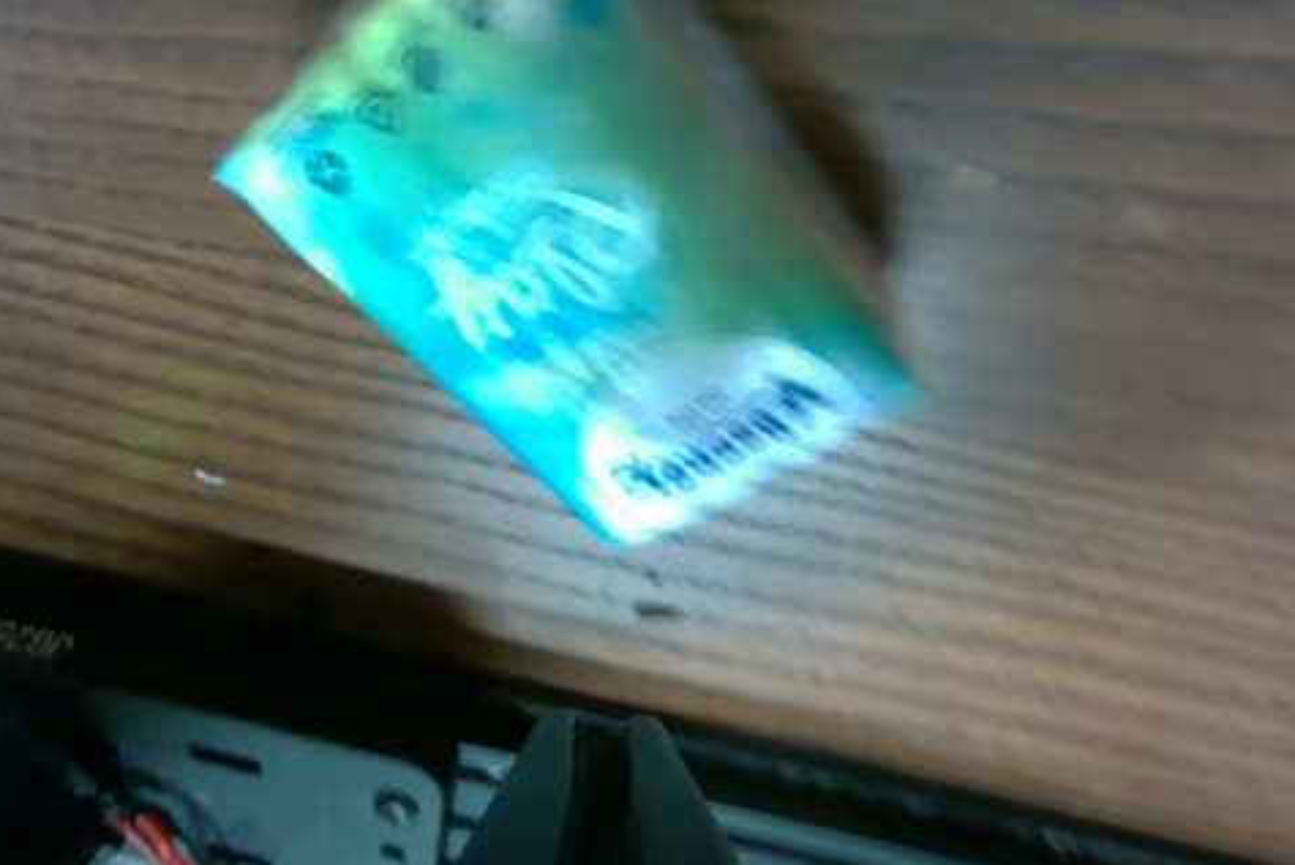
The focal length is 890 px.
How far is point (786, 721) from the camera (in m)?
0.179
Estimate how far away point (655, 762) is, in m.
0.080
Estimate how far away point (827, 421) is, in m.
0.105
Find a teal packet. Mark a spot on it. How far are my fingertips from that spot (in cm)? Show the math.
Where the fingertips would meet: pixel (590, 761), depth ≈ 9.5 cm
Teal packet: pixel (554, 255), depth ≈ 9.7 cm
Forward = object depth − fingertip depth = 9.7 − 9.5 = 0.2 cm
Right of the fingertips ≈ -0.4 cm
Down from the fingertips ≈ -5.5 cm
Distance = √(forward² + right² + down²) = √(0.2² + (-0.4)² + (-5.5)²) = 5.5 cm
